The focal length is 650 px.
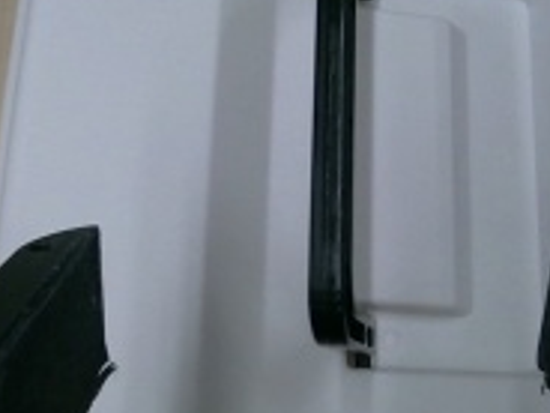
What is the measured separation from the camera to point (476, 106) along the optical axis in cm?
18.1

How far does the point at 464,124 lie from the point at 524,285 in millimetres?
46

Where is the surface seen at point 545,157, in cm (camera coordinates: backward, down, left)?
(-18.0, -1.3, -7.4)

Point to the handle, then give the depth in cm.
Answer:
[336, 115], 12.8 cm

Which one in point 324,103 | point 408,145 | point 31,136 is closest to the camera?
point 324,103

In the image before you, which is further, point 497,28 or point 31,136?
point 497,28

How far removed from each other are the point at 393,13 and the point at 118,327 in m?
0.110

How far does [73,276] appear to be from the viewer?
0.085 meters

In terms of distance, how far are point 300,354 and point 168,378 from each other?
30mm

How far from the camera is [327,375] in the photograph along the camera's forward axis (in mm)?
150

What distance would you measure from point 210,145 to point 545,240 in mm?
92

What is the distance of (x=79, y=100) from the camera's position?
0.503ft

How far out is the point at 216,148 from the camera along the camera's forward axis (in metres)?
0.157

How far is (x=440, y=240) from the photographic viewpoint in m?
0.166

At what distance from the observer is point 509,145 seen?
0.593 feet

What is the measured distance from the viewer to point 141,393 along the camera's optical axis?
14.1 cm

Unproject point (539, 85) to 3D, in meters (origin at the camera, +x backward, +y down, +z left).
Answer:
(-0.185, -0.034, -0.075)

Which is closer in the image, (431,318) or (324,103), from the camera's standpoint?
(324,103)
